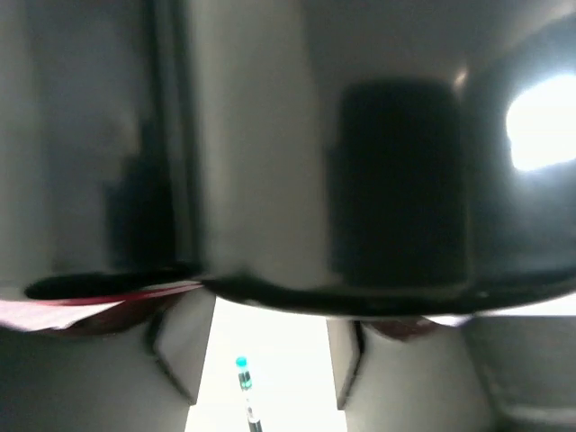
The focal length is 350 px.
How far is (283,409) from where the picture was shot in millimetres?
367

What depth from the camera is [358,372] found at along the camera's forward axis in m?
0.07

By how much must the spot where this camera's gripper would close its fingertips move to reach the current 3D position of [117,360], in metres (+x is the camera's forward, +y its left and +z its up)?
(-0.090, 0.023, -0.007)

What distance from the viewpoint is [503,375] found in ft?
0.10

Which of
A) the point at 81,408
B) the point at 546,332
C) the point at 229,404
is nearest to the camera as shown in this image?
the point at 546,332

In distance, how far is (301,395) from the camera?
0.41 metres

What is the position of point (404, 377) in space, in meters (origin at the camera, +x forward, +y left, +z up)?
(0.052, -0.018, -0.024)

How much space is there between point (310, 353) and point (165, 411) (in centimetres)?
38.8

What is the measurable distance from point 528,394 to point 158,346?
0.07 m

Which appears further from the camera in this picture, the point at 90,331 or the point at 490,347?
the point at 90,331

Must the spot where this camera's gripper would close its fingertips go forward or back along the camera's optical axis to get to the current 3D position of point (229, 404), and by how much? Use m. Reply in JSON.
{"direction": "forward", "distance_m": 0.130}

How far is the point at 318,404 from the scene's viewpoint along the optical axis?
1.457ft

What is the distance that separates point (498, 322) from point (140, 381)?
6.4 cm

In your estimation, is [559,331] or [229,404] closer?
[559,331]

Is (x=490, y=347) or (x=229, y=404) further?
(x=229, y=404)

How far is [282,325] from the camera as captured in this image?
0.38 meters

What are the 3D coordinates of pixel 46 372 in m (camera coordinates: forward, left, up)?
(0.047, 0.032, -0.021)

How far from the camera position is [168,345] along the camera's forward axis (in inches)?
3.34

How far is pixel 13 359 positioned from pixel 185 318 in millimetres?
59

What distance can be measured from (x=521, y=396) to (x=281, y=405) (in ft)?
1.24

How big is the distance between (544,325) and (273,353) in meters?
0.35

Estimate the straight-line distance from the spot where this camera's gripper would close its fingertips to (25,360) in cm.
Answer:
10.9

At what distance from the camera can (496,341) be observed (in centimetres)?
3.3

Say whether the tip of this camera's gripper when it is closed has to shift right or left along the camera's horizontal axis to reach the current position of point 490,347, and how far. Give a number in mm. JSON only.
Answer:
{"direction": "right", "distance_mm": 25}

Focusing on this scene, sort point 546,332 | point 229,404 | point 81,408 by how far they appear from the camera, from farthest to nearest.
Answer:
point 229,404 > point 81,408 > point 546,332

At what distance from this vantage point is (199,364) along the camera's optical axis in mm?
116

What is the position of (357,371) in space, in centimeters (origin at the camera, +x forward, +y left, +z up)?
(7.4, -1.6, -3.2)
